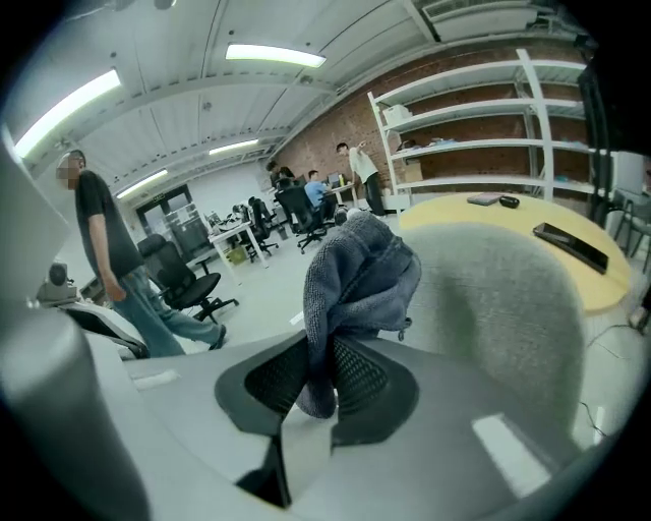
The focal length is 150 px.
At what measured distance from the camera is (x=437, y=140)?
1430 millimetres

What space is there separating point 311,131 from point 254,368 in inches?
179.92

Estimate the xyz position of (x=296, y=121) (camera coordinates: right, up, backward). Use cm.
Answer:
(-70.9, 366.3, -339.3)

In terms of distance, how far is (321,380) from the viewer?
0.306 ft

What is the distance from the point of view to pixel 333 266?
0.10 m

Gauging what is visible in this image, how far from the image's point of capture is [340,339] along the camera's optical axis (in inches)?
3.52

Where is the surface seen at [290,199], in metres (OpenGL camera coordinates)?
(-0.450, 0.783, -2.065)

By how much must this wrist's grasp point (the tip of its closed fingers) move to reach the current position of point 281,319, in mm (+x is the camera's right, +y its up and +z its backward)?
(-356, -501, -1169)

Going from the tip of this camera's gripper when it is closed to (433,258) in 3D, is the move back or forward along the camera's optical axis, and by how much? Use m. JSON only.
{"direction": "forward", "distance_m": 0.032}

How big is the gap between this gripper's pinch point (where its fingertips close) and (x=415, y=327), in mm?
144

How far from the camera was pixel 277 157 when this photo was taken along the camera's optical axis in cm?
489.9

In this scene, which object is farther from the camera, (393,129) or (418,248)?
(393,129)

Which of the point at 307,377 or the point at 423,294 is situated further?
the point at 423,294

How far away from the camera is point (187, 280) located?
144.0 cm

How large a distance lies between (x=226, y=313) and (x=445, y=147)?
3.19 meters

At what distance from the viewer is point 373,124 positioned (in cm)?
223.7

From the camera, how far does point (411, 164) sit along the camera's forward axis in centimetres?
173.3

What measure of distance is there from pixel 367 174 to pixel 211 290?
9.559 ft

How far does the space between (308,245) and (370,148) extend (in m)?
2.24

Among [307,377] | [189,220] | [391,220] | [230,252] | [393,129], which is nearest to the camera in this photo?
[307,377]

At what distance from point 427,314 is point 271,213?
6061 millimetres

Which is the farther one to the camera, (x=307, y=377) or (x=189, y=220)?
(x=189, y=220)

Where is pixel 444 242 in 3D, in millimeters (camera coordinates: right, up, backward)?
(120, 13, -130)

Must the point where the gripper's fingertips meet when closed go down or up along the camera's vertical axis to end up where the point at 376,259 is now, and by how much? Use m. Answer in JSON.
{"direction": "up", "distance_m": 0.050}

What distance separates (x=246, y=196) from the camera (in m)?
5.02

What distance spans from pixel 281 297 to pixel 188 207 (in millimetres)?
5029

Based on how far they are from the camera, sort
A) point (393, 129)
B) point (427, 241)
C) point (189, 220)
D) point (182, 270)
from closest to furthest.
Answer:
point (427, 241), point (182, 270), point (393, 129), point (189, 220)
